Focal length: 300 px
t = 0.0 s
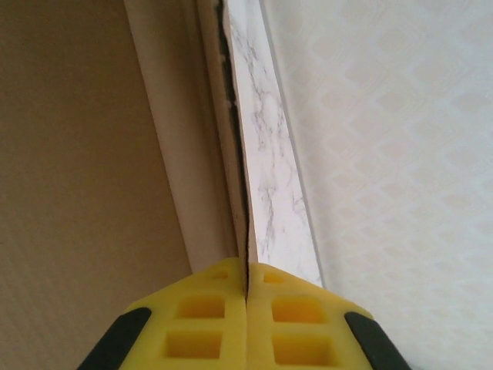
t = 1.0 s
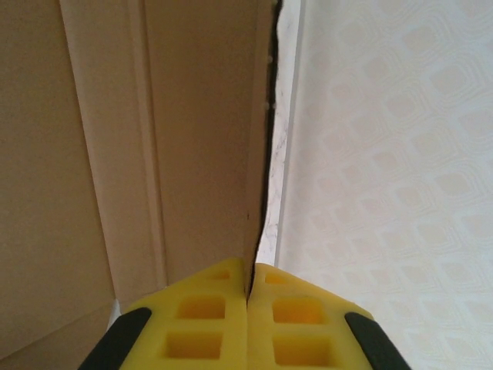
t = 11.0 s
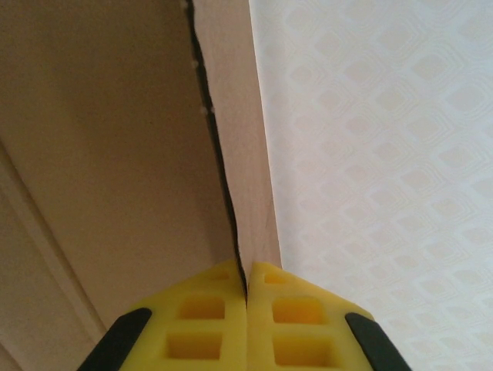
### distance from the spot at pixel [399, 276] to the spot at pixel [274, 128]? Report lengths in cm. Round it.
About 28cm

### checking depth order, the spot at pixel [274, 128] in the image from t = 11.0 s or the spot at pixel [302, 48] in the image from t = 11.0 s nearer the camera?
The spot at pixel [302, 48] in the image from t = 11.0 s

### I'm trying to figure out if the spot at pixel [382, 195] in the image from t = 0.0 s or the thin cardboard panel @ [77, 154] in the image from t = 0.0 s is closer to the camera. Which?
The thin cardboard panel @ [77, 154] in the image from t = 0.0 s

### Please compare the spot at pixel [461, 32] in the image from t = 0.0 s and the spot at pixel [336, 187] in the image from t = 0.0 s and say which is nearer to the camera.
The spot at pixel [461, 32] in the image from t = 0.0 s

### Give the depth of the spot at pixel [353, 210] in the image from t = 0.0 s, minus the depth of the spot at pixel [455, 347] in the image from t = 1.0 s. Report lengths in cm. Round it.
11cm

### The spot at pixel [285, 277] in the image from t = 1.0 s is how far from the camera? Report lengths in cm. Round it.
About 8cm

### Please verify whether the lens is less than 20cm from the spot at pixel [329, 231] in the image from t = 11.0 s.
No

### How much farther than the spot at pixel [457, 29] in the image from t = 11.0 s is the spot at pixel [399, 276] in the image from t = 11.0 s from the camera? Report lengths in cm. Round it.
About 15cm

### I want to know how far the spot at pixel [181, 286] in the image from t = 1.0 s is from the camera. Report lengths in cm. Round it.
About 7cm

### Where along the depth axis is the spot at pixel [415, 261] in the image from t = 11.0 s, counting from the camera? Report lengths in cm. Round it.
About 41cm

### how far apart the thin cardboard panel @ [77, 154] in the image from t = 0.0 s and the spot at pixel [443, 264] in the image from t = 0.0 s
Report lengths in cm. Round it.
About 48cm

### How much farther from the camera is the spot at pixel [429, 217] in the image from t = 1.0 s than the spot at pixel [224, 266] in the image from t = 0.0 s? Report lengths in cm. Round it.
25cm

